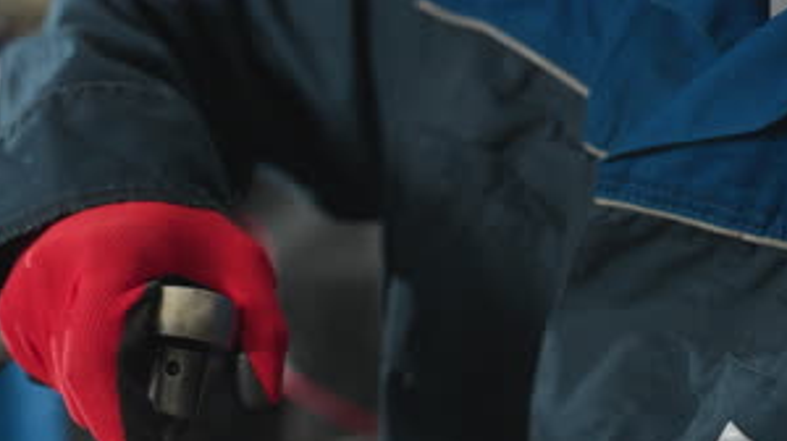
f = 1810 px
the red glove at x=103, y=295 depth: 0.808 m.
